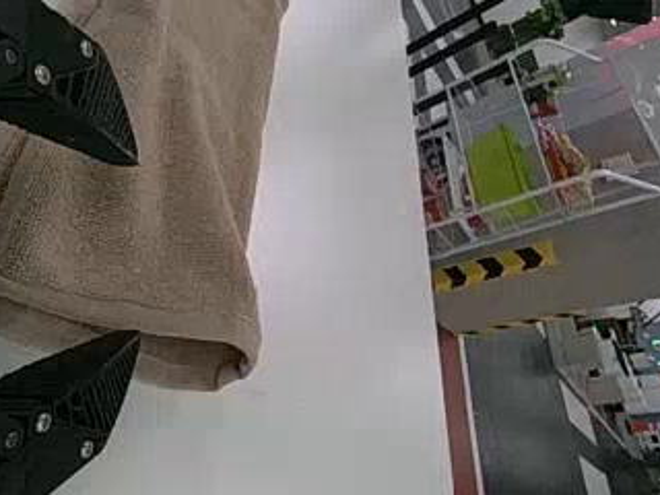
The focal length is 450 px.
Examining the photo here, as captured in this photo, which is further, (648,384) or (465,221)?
(648,384)

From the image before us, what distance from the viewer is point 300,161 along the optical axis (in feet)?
1.42

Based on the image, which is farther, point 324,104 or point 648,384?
point 648,384

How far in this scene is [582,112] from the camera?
2365 millimetres

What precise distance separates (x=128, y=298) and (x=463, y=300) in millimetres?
2627

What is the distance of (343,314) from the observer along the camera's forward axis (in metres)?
0.41

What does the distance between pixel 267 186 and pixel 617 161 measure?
235.0 centimetres

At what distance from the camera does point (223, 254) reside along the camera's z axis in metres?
0.26

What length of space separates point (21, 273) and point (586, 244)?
2395 mm

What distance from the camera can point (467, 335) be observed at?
134.32 inches

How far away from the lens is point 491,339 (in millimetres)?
3940

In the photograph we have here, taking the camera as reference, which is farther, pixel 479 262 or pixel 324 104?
pixel 479 262

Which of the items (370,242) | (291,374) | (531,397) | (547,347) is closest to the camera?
(291,374)

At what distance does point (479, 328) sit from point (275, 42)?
2.86 meters

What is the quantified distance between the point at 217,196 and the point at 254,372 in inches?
4.75

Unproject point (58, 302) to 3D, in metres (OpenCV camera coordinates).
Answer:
(-0.122, 0.025, 0.193)

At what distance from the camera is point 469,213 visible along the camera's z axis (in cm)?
171.2

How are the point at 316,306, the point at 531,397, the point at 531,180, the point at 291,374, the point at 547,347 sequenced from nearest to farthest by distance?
1. the point at 291,374
2. the point at 316,306
3. the point at 531,180
4. the point at 531,397
5. the point at 547,347

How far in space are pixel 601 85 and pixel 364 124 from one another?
7.074ft

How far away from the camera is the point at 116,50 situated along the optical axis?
259 mm

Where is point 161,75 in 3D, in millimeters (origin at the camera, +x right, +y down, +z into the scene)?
(-110, -112, 284)

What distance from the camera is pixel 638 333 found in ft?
31.08

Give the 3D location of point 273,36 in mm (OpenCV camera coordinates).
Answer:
(-54, -199, 417)
